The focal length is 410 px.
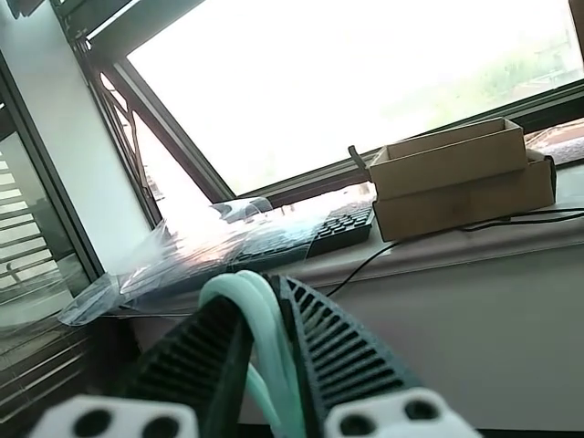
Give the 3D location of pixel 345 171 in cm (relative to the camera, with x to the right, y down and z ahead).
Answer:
(11.0, -8.4, 81.8)

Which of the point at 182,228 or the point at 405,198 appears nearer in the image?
the point at 405,198

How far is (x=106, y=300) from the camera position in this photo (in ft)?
2.00

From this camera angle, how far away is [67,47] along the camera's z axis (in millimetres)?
752

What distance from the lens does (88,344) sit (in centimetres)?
68.5

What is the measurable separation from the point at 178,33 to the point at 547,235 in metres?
0.75

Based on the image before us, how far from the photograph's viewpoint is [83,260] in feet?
2.29

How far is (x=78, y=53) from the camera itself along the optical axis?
0.77m

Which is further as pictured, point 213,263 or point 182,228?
point 182,228

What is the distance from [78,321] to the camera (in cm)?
61.3

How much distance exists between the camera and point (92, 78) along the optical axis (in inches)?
30.66

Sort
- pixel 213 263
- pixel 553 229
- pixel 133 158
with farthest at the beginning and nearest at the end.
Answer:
pixel 133 158 > pixel 213 263 > pixel 553 229

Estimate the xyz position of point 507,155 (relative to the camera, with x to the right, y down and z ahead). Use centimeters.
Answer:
(21.3, -5.7, 40.7)

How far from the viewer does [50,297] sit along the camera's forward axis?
659 mm

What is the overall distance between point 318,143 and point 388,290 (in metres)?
0.44

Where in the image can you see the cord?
(263, 338)

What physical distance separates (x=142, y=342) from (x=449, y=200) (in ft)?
1.91

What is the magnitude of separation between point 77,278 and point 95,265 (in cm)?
3.5
